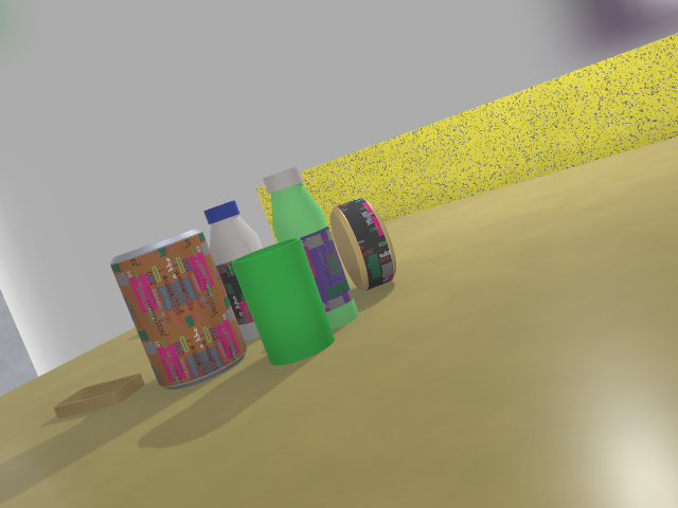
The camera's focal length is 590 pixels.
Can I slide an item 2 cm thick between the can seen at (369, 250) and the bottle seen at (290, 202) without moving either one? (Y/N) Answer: Y
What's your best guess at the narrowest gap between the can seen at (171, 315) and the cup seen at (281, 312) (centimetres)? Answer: 3
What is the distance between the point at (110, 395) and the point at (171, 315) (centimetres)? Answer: 9
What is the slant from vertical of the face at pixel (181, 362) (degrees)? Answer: 0
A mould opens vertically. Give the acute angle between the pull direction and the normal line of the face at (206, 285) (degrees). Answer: 90
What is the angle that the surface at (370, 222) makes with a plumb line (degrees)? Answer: 29
